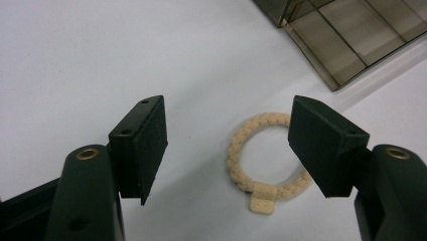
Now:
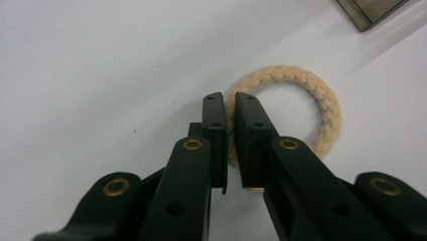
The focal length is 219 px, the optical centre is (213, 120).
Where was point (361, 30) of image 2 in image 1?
[332, 90]
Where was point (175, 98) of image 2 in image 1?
[191, 134]
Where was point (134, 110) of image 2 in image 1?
hidden
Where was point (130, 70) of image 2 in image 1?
hidden
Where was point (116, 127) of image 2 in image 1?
hidden
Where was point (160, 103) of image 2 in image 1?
[179, 137]
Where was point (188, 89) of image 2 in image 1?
[202, 127]
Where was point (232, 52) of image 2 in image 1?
[237, 100]
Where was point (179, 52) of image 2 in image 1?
[196, 98]
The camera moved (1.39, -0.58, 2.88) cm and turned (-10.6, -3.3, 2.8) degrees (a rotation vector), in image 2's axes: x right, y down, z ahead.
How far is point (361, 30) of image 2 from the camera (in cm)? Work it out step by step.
In image 1: (332, 90)
Lens distortion: small
Without the rotation = (332, 90) rotated by (10.6, 3.3, -2.8) degrees = (352, 39)
Shift in x = 352 − 361 = -9 px, too small to triangulate
Depth ≈ 11.7 cm
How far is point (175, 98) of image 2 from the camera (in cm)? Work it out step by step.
In image 1: (191, 134)
Lens distortion: small
Without the rotation = (191, 134) rotated by (10.6, 3.3, -2.8) degrees = (203, 94)
Shift in x = 203 − 175 = 28 px
Pixels from centre = 203 − 213 = -10 px
Depth = (focal length × move right − pixels from centre × move ahead) ÷ shift = (219 × 1.39 − (-10) × 2.88) ÷ 28 = (304.41 − (-28.8)) ÷ 28 = 333.21 ÷ 28 = 11.9 cm
